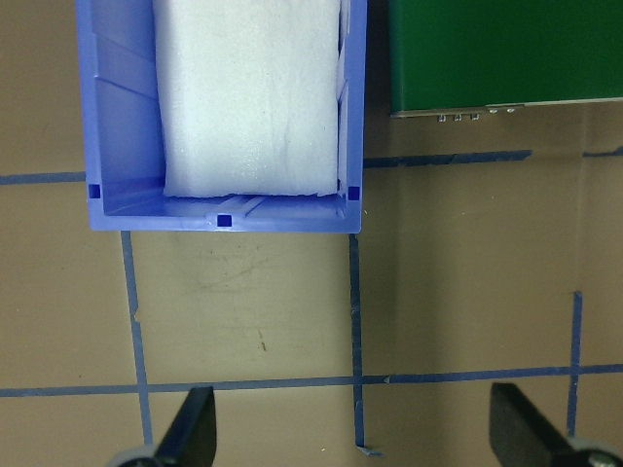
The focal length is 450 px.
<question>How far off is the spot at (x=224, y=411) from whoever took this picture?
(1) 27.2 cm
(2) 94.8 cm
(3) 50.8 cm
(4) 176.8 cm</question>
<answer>3</answer>
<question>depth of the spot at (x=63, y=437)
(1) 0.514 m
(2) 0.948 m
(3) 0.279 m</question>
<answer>1</answer>
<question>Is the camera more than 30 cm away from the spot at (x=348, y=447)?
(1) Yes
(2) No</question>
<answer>1</answer>
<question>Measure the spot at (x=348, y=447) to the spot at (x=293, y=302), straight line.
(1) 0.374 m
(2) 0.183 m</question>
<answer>2</answer>
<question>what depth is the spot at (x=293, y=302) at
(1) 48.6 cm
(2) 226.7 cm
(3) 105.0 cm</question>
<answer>1</answer>
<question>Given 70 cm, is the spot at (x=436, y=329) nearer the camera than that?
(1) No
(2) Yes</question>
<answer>2</answer>
